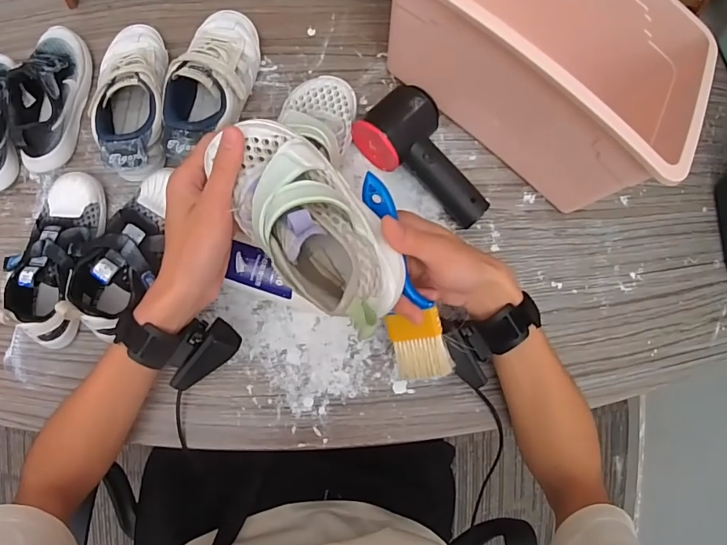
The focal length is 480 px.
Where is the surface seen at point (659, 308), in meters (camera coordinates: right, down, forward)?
(0.361, 0.057, 0.503)

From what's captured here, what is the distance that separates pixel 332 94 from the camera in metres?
0.450

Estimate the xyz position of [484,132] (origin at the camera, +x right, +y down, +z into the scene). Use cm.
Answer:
(13.2, -14.3, 48.5)

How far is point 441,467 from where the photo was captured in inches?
26.28

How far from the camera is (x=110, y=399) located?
33.7cm

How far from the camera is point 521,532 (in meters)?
0.595

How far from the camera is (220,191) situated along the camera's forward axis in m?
0.319

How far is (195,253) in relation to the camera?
32.4 centimetres

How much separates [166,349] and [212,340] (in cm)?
3.6

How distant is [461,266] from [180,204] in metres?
0.212

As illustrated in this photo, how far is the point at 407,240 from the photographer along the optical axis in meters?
0.324

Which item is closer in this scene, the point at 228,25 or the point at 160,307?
the point at 160,307

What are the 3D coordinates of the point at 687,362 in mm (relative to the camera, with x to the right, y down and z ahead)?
(410, 127, 498)

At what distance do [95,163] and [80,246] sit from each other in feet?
0.381

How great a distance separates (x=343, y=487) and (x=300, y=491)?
0.054 metres

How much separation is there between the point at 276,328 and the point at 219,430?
11.1 centimetres

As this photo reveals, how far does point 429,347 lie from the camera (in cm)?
38.6

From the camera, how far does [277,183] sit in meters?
0.315

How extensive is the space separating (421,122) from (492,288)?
0.574 ft
